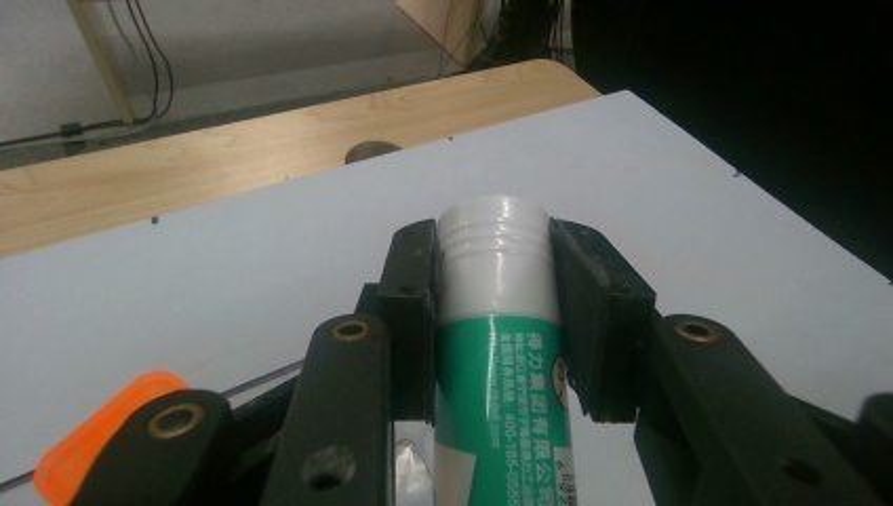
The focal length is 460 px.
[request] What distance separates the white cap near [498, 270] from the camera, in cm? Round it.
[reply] 9 cm
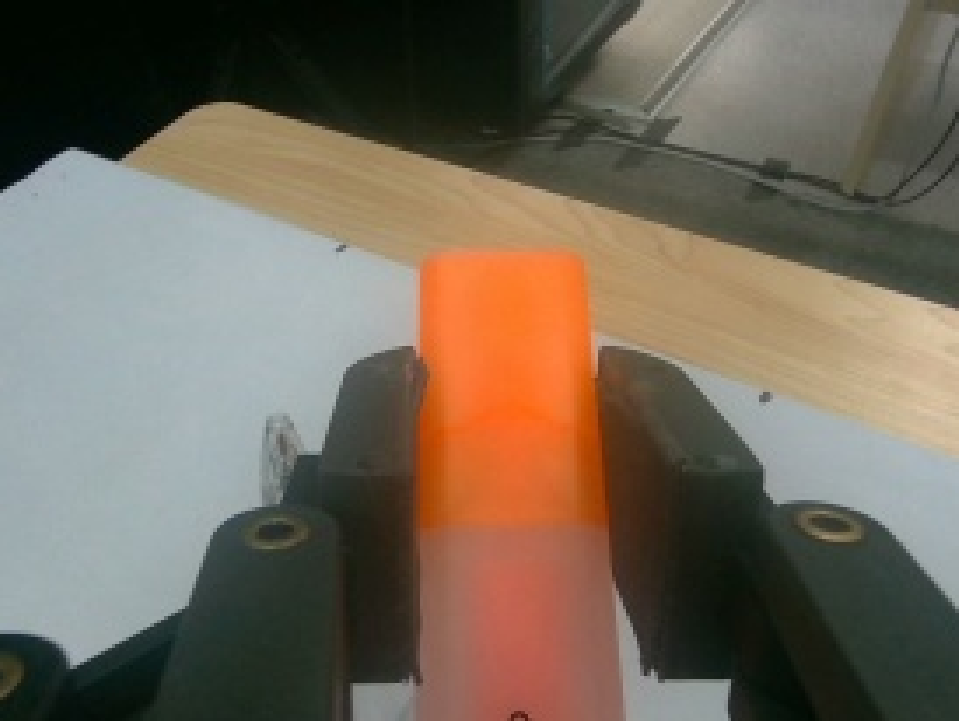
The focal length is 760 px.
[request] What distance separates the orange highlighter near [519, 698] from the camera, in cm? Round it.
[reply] 7 cm
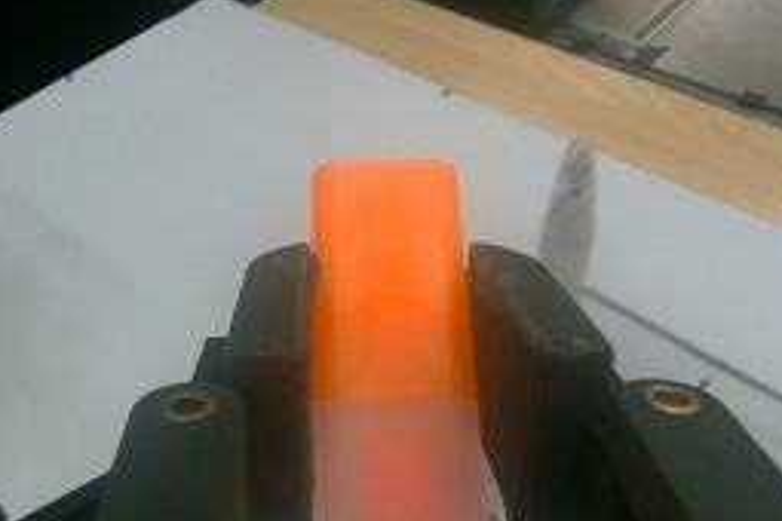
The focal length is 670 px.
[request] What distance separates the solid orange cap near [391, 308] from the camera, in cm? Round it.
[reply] 9 cm
